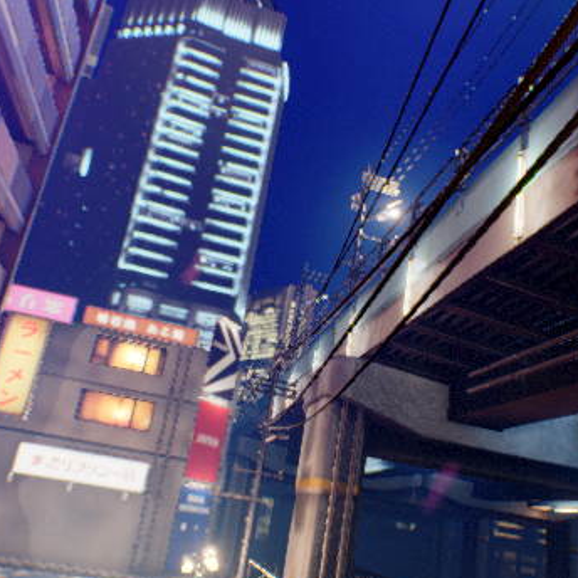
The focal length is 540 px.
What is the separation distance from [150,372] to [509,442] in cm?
1868

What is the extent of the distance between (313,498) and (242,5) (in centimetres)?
7335

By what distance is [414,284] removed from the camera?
15038 millimetres

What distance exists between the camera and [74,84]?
2181 centimetres

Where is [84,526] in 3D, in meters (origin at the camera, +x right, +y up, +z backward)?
(-9.90, -11.60, -24.91)

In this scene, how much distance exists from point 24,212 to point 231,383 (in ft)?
51.0

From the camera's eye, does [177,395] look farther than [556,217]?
Yes

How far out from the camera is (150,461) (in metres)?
26.7

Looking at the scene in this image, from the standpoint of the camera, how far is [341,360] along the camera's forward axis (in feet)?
59.5

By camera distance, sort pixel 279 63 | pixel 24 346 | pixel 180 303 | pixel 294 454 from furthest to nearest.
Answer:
1. pixel 279 63
2. pixel 180 303
3. pixel 294 454
4. pixel 24 346

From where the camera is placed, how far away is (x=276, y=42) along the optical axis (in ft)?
247

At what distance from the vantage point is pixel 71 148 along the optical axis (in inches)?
2483

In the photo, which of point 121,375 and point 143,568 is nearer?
point 143,568

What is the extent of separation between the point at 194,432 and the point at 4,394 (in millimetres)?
12489

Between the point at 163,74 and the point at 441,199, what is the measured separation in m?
72.9

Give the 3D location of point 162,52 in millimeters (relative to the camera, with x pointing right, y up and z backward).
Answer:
(-15374, 28011, -70464)

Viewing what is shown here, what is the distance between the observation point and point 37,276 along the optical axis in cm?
5693

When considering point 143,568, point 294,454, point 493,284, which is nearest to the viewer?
point 493,284

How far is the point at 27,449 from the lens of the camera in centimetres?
2548

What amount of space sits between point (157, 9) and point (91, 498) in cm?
6508

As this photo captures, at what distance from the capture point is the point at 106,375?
27807 mm

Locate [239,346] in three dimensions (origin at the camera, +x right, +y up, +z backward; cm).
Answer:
(-295, -365, -3203)

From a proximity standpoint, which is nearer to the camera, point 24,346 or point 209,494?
point 24,346
